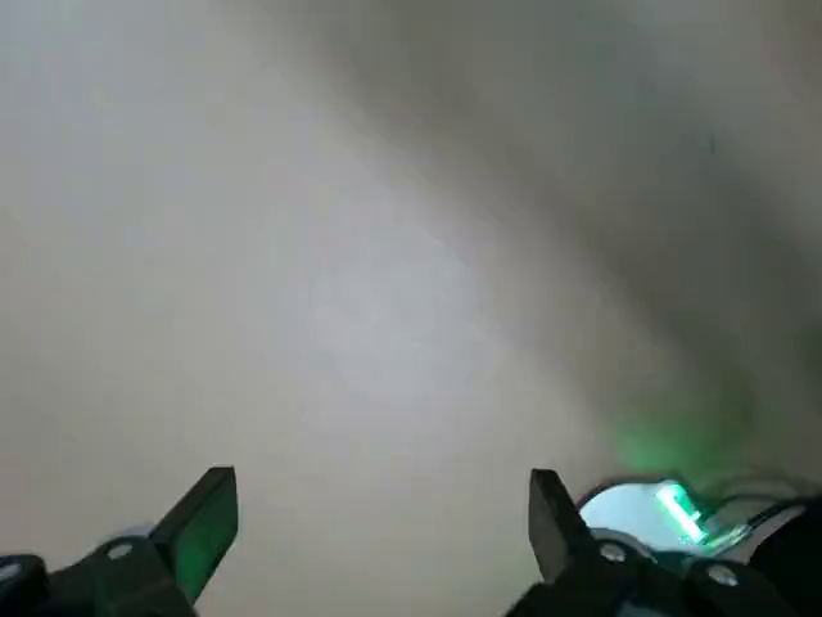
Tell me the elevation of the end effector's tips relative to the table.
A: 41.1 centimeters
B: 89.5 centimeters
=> A
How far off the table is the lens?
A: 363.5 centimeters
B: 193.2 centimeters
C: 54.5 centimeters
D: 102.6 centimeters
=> C
